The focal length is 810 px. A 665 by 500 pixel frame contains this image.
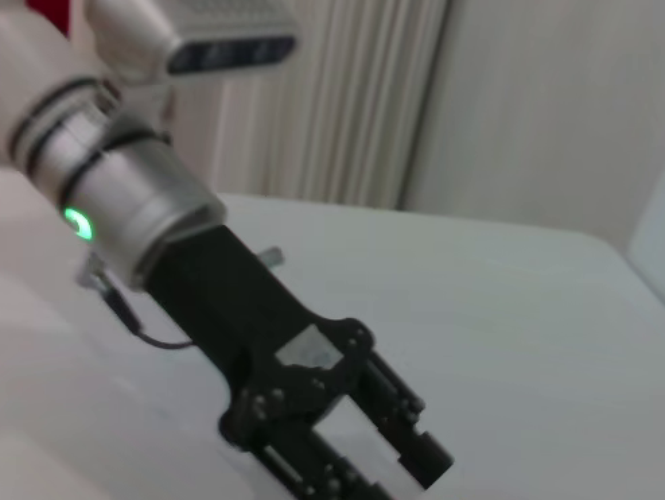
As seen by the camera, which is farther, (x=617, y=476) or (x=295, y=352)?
(x=617, y=476)

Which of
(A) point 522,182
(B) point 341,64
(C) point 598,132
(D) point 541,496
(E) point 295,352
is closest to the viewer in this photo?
(E) point 295,352

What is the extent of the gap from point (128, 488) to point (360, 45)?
4.541 ft

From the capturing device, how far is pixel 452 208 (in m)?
1.65

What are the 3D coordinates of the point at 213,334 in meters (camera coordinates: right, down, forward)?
(-0.047, 0.033, 0.324)

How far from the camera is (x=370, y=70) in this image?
5.580ft

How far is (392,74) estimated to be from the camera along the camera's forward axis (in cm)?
172.0

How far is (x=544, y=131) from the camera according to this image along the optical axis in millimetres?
1290

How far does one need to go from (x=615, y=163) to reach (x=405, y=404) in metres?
0.85

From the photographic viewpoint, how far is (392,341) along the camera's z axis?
53.4cm

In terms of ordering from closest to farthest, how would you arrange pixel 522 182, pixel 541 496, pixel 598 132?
pixel 541 496 → pixel 598 132 → pixel 522 182

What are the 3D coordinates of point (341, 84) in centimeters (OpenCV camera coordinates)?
(1.8, -34.6, 169.7)

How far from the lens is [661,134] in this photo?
1.00 meters

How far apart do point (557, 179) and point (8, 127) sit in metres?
1.03

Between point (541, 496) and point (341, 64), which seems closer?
point (541, 496)

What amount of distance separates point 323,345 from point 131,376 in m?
0.17

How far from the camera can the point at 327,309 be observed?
55.1 cm

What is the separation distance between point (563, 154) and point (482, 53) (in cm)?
39.2

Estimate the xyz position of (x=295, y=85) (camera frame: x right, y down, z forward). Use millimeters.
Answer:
(-76, -338, 1676)

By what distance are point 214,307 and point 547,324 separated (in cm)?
33.9

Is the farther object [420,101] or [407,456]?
[420,101]

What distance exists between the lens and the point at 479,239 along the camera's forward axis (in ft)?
2.24

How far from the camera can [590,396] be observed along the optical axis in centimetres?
52.7
